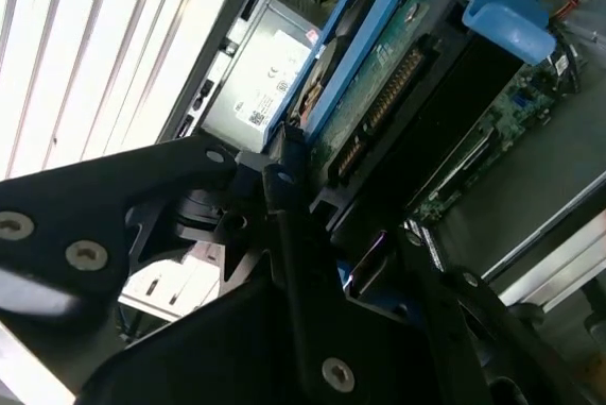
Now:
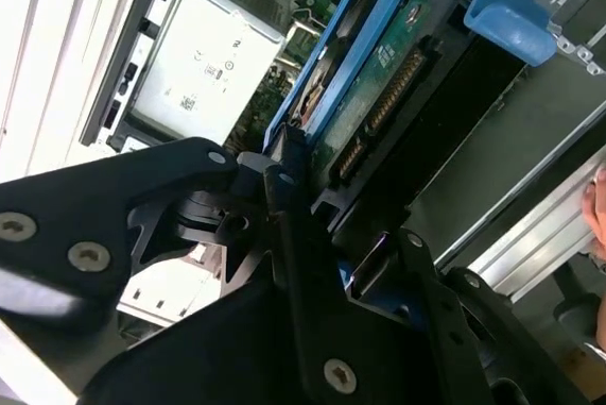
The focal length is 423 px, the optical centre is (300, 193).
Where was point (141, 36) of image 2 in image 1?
[220, 54]
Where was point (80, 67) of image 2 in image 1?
[133, 78]
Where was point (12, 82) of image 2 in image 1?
[65, 92]
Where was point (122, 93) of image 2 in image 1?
[196, 108]
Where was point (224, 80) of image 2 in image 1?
hidden
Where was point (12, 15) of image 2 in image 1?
[71, 28]
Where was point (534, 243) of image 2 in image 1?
[564, 258]
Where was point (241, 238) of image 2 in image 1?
on the gripper
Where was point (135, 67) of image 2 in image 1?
[211, 83]
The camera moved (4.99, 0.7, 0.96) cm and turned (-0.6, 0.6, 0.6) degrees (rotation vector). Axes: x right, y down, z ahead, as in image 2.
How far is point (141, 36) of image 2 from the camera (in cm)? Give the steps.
Same point in image 1: (220, 54)
Lens distortion: small
Without the rotation = (220, 54) rotated by (0.6, -0.6, -0.6) degrees = (214, 50)
Parallax in x = 214 - 141 = 73 px
Pixels from centre = 214 - 300 = -86 px
Depth = (focal length * move right - pixels from centre * move ahead) / parallax = (423 * 4.99 - (-86) * 0.96) / 73 = (2110.77 - (-82.56)) / 73 = 2193.33 / 73 = 30.0 cm
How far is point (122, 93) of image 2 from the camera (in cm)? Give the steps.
Same point in image 1: (196, 108)
Lens distortion: small
Without the rotation = (196, 108) rotated by (0.6, -0.6, -0.6) degrees = (190, 104)
Parallax in x = 190 - 122 = 68 px
Pixels from centre = 190 - 300 = -110 px
Depth = (focal length * move right - pixels from centre * move ahead) / parallax = (423 * 4.99 - (-110) * 0.96) / 68 = (2110.77 - (-105.6)) / 68 = 2216.37 / 68 = 32.6 cm
